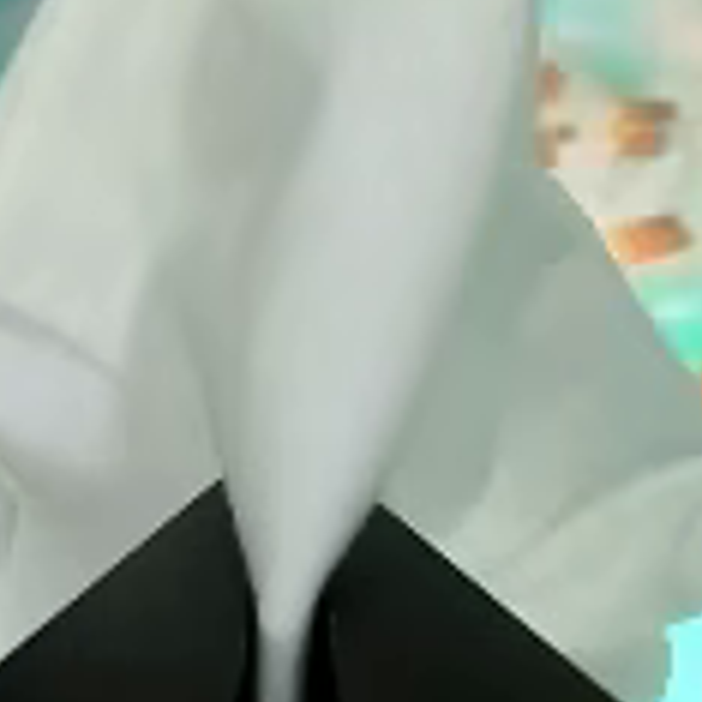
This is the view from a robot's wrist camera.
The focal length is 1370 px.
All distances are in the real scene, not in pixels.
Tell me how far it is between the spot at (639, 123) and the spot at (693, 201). Approximately 2.1 inches.
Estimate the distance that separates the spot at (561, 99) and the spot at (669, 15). Approximately 2.7 inches.
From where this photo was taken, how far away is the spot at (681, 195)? Approximately 22.7 inches.
